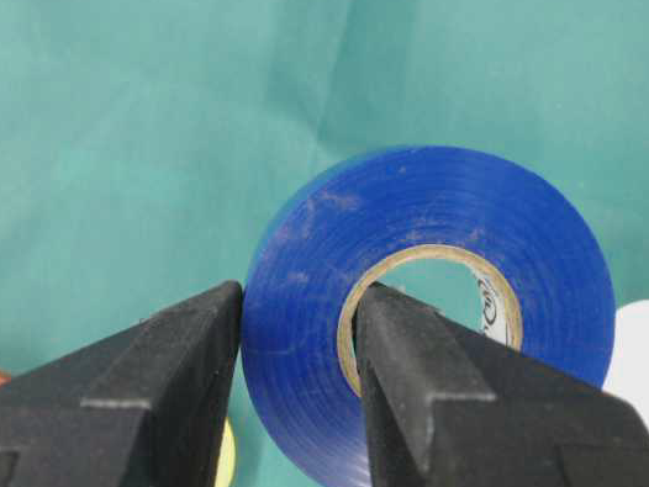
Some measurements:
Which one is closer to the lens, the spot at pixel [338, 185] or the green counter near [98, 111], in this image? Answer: the spot at pixel [338, 185]
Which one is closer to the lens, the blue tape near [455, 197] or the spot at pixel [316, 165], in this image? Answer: the blue tape near [455, 197]
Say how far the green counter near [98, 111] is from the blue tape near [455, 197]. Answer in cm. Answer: 28.4 cm
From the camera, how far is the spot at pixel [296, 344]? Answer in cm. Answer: 13.9 cm
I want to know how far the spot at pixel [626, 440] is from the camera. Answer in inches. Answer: 3.2 in
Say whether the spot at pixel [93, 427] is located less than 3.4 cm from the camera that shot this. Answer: nope
